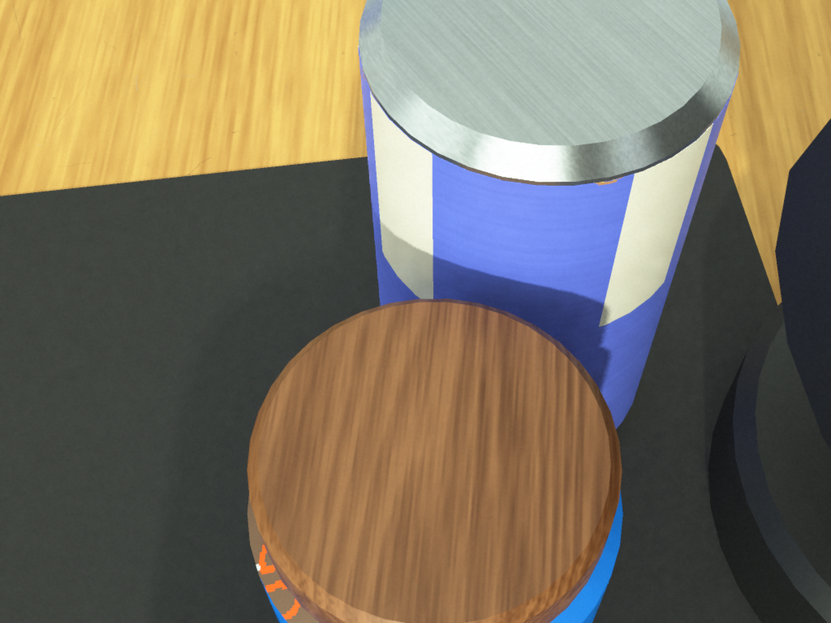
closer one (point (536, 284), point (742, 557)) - Point (536, 284).
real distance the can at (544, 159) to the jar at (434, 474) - 0.053 m.
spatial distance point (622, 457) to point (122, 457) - 0.126 m.
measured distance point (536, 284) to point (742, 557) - 0.093 m.
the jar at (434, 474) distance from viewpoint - 0.175 m.
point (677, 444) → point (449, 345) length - 0.114 m.
